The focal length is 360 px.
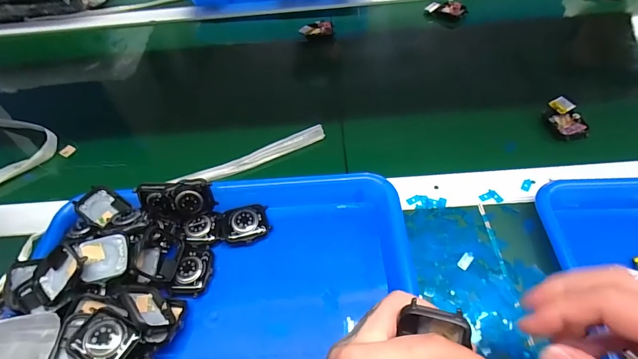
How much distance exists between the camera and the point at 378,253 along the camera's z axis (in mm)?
323

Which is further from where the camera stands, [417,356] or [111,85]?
[111,85]

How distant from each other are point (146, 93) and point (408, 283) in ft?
7.828

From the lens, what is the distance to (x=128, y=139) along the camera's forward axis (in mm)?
2219

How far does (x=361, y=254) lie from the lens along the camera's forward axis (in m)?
0.326

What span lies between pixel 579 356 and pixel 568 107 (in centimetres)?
33.2

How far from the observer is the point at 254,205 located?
0.353 metres

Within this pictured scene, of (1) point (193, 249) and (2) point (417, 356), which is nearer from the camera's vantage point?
(2) point (417, 356)

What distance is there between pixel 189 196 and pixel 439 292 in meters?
0.240

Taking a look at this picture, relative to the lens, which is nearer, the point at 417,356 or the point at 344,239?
the point at 417,356

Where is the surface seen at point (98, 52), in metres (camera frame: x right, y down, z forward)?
(-0.443, -0.256, 0.720)

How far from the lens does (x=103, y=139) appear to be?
208.1cm

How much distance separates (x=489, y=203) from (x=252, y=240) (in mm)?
235

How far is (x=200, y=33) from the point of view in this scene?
695mm

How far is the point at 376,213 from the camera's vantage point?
1.109 feet

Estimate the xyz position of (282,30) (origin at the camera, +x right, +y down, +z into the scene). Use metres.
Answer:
(-0.074, -0.298, 0.716)

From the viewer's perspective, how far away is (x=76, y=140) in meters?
1.945

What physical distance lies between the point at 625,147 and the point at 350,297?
1.132 metres

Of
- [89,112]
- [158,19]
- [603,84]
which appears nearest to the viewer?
[158,19]

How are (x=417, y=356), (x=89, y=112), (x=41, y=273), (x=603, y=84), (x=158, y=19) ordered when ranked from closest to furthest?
(x=417, y=356)
(x=41, y=273)
(x=158, y=19)
(x=603, y=84)
(x=89, y=112)

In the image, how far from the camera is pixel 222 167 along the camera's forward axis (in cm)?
40.4

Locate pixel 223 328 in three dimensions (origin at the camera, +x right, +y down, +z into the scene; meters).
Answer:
(-0.079, 0.124, 0.297)

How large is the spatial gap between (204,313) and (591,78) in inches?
47.66
